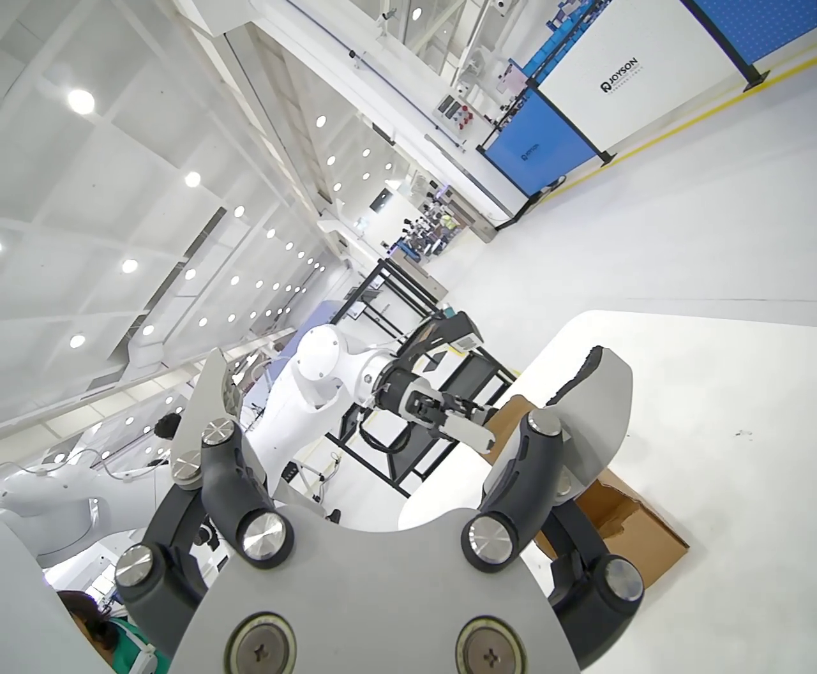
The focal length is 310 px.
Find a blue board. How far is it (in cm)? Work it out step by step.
Position in the image: (537, 148)
Edge pixels: (508, 177), (563, 121)
Apparent size = √((563 - 508)² + (177 - 121)²) = 78 px
True size ≈ 83.4 cm
Distance = focal length × true size / apparent size = 310 × 83.4 / 78 = 331.5 cm
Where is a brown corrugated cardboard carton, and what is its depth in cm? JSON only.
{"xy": [628, 525], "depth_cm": 24.7}
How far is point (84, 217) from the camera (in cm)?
308.0
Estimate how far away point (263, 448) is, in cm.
44.8
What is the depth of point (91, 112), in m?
2.57
